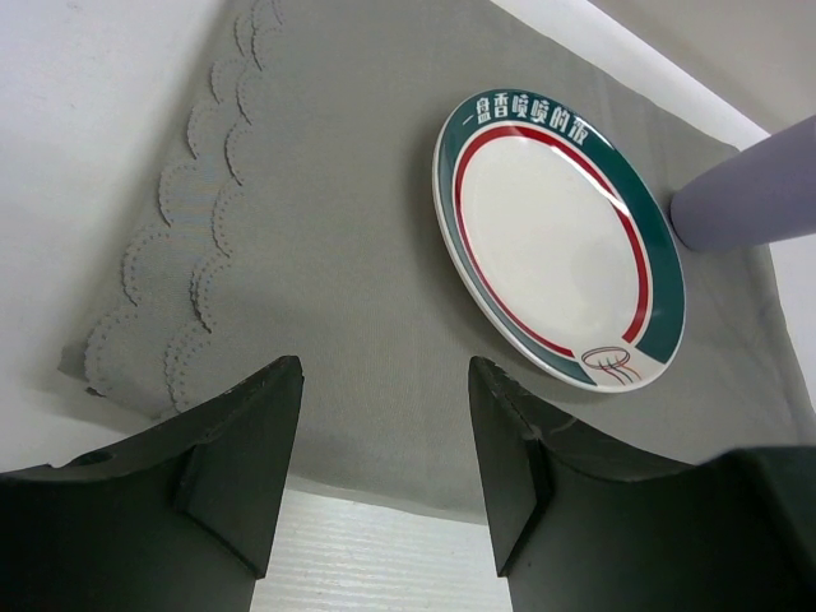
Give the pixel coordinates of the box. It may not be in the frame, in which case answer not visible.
not visible
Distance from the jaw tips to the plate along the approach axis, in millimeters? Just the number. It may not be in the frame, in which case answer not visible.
158
